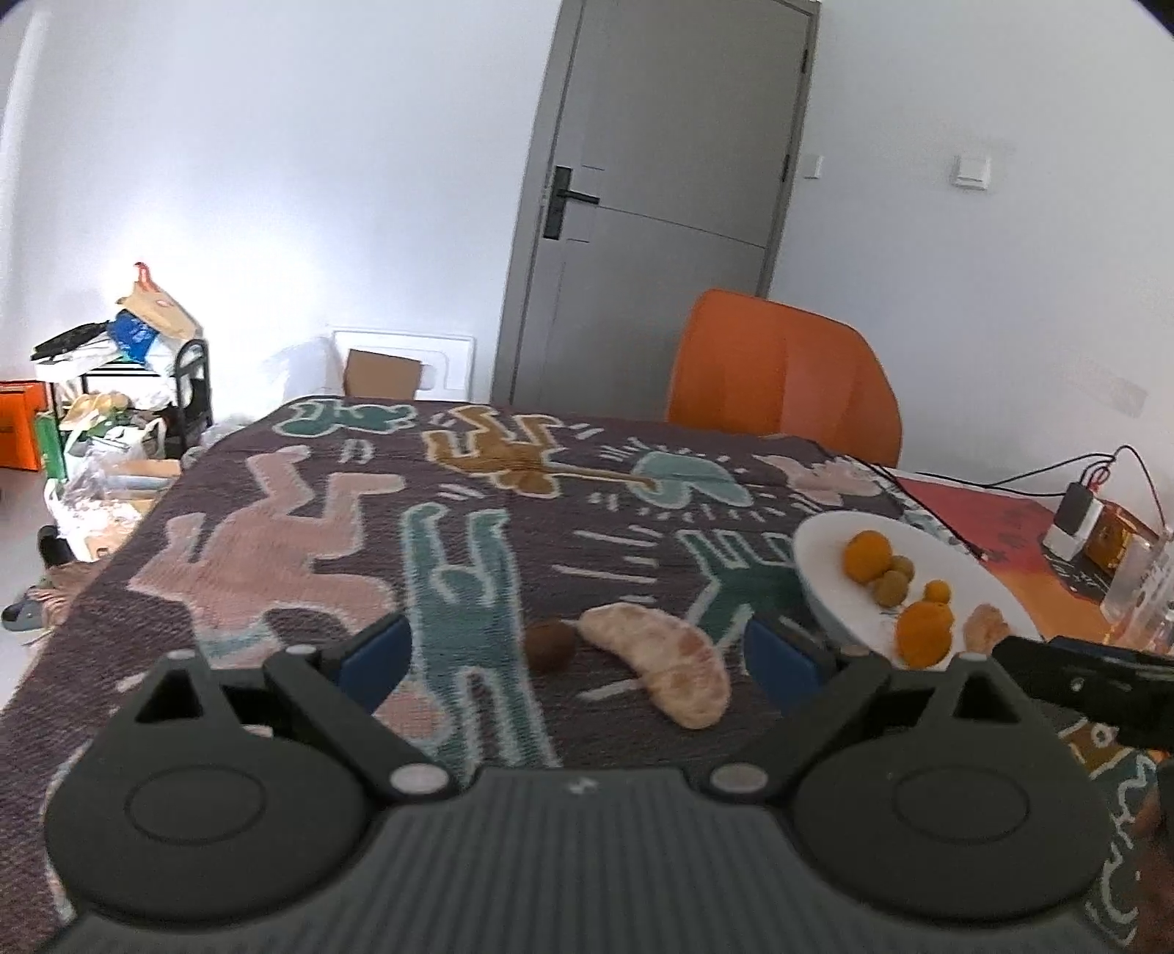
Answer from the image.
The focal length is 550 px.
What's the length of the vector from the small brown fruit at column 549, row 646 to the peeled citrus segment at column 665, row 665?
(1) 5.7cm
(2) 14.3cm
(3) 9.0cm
(1) 5.7cm
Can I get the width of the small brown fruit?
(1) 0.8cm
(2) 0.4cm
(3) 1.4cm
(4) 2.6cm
(4) 2.6cm
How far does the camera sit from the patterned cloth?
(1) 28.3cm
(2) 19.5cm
(1) 28.3cm
